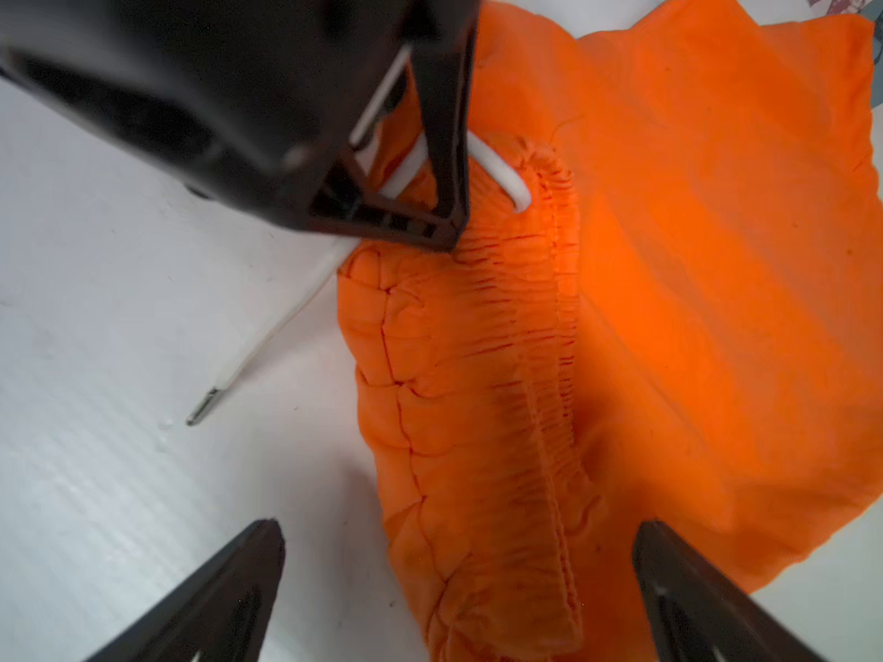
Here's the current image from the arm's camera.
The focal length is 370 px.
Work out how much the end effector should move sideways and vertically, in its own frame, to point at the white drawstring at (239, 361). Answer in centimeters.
Move 7.4 cm left and 2.2 cm up.
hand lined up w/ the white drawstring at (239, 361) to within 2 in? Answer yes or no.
No
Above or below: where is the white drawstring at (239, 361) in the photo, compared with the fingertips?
In the photo, the white drawstring at (239, 361) is above the fingertips.
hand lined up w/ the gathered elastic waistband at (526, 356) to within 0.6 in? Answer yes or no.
No
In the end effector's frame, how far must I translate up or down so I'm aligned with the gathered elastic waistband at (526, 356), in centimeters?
Shift 2.3 cm up.
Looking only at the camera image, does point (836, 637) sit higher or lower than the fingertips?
In the camera image, point (836, 637) appears lower than the fingertips.
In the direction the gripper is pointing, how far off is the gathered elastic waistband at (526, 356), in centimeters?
4.8 cm forward.
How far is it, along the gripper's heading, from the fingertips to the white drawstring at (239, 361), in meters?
0.045 m or so.
